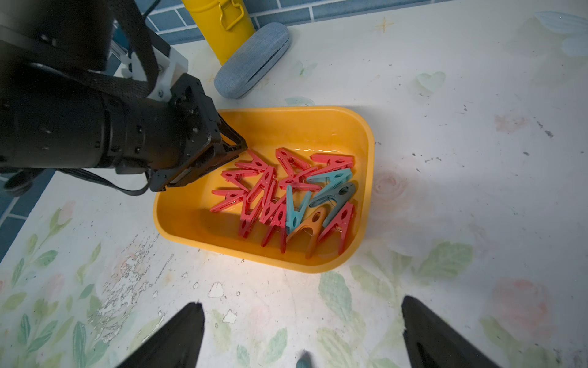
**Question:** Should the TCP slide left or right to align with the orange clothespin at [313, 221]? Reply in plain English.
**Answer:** To grasp the orange clothespin at [313, 221], the jaws have to slide right.

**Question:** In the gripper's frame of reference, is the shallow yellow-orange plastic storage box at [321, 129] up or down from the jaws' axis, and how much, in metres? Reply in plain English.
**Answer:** The up/down offset of the shallow yellow-orange plastic storage box at [321, 129] from the tool axis, in gripper coordinates, is 0.035 metres up.

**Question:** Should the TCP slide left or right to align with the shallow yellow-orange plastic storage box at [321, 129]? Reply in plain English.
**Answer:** To grasp the shallow yellow-orange plastic storage box at [321, 129], the jaws have to slide right.

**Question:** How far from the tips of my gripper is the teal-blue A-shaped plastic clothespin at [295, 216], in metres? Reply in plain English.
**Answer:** The teal-blue A-shaped plastic clothespin at [295, 216] is located 0.160 metres from the end effector's fingertips.

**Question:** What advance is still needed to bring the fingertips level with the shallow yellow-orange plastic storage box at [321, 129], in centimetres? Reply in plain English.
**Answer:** The shallow yellow-orange plastic storage box at [321, 129] lies ahead of the gripper tips, along the gripper axis, by 20.5 centimetres.

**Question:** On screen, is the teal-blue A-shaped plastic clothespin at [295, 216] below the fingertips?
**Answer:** No.

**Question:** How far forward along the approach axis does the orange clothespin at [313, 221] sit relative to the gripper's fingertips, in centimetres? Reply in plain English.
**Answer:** In the pointing direction, the distance still to close between the jaws and the orange clothespin at [313, 221] is 14.2 centimetres.

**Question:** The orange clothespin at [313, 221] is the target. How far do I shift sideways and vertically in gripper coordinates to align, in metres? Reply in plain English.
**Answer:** The in-plane displacement from the gripper axis to the orange clothespin at [313, 221] amounts to 0.019 metres right and 0.053 metres down.

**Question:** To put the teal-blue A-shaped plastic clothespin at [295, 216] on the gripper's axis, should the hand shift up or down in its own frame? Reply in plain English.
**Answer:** In the tool frame, the vertical direction toward the teal-blue A-shaped plastic clothespin at [295, 216] is down.

